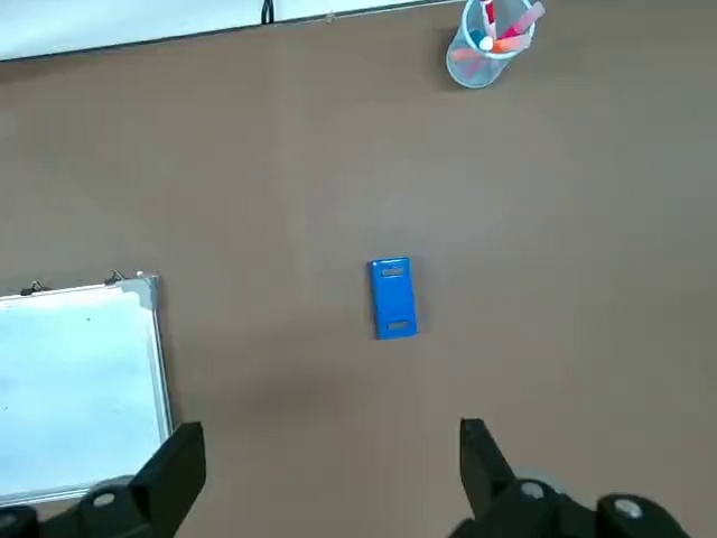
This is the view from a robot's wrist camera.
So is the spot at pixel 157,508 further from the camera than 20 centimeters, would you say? No
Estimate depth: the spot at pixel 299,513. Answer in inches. 24.6 inches
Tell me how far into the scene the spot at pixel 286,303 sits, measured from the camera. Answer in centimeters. 62.1 centimeters
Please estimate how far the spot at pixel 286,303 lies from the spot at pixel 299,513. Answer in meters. 0.307 meters
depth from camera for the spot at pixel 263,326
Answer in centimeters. 62.1 centimeters
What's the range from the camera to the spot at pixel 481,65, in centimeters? 56.6 centimeters
